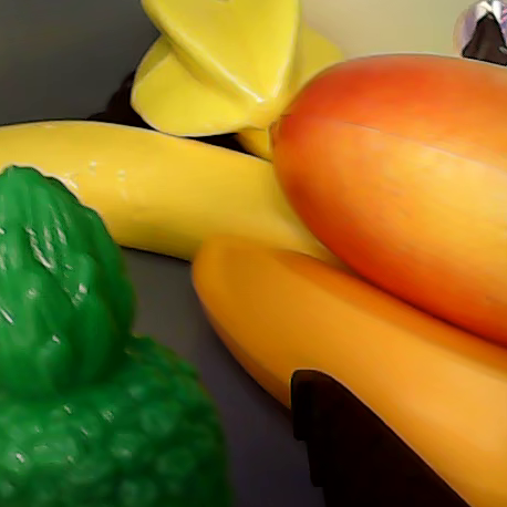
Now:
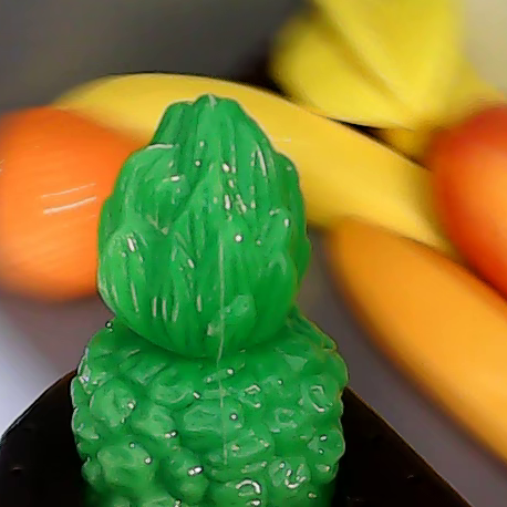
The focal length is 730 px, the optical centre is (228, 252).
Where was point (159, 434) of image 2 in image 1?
moved
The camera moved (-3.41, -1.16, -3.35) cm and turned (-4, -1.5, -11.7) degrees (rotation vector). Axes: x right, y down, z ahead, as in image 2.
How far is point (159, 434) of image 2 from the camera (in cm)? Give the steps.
Match in image 1: it moved, so can't triangulate
Depth by eye ≈ 9.2 cm
